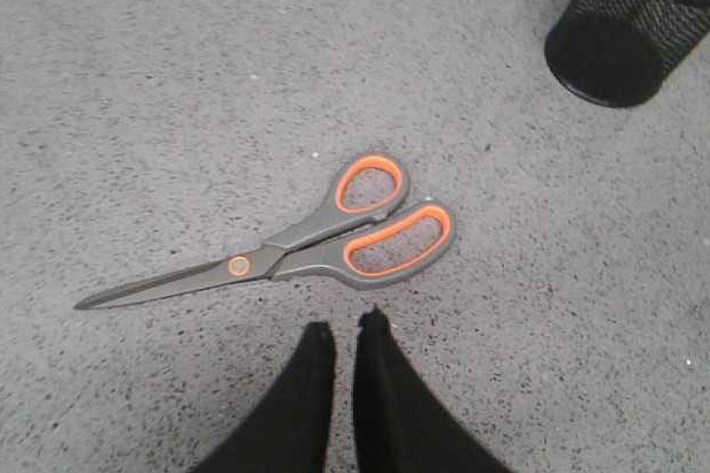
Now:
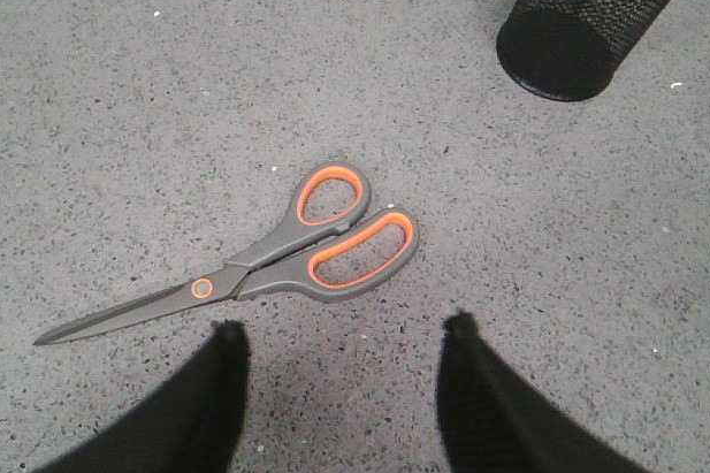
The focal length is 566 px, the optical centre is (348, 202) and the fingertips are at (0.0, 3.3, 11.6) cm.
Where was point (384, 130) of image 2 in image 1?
[427, 124]
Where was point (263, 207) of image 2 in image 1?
[302, 191]
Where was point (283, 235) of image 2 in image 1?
[321, 220]
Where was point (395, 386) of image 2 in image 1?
[422, 377]
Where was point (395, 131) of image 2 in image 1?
[437, 126]
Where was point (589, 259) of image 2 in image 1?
[627, 266]
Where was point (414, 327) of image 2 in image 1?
[445, 320]
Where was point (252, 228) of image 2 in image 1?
[290, 211]
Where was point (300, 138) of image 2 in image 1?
[343, 126]
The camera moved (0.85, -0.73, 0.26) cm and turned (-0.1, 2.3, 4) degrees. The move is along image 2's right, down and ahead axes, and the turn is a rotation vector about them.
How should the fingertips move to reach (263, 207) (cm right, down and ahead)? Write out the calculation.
Match in image 1: (302, 191)
Lens distortion: small
With the camera's turn undone = (302, 191) rotated by (0.1, -2.3, -4) degrees = (278, 194)
Shift in x = 278 − 263 = 15 px
Pixels from centre = 278 − 348 = -70 px
Depth = (focal length × move right − pixels from centre × move ahead) / shift = (566 × 0.85 − (-70) × 0.26) / 15 = (481.1 − (-18.2)) / 15 = 499.3 / 15 = 33.3 cm
Right of the camera = (x − centre x) × depth / focal length = (263 − 348) × 33.3 / 566 = -5.0 cm
Down from the camera = (y − centre y) × depth / focal length = (207 − 202) × 33.3 / 566 = 0.3 cm
Offset = (right, down, depth) − fingertips = (-5.0, 0.3, 33.3) − (0.0, 3.3, 11.6) = (-5.0, -3.0, 21.7) cm
Between the fingers? no
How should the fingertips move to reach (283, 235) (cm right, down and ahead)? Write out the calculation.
Match in image 1: (321, 220)
Lens distortion: small
With the camera's turn undone = (321, 220) rotated by (0.1, -2.3, -4) degrees = (299, 222)
Shift in x = 299 − 283 = 16 px
Pixels from centre = 299 − 348 = -49 px
Depth = (focal length × move right − pixels from centre × move ahead) / shift = (566 × 0.85 − (-49) × 0.26) / 16 = (481.1 − (-12.74)) / 16 = 493.84 / 16 = 30.9 cm
Right of the camera = (x − centre x) × depth / focal length = (283 − 348) × 30.9 / 566 = -3.5 cm
Down from the camera = (y − centre y) × depth / focal length = (235 − 202) × 30.9 / 566 = 1.8 cm
Offset = (right, down, depth) − fingertips = (-3.5, 1.8, 30.9) − (0.0, 3.3, 11.6) = (-3.5, -1.5, 19.3) cm
Between the fingers? no
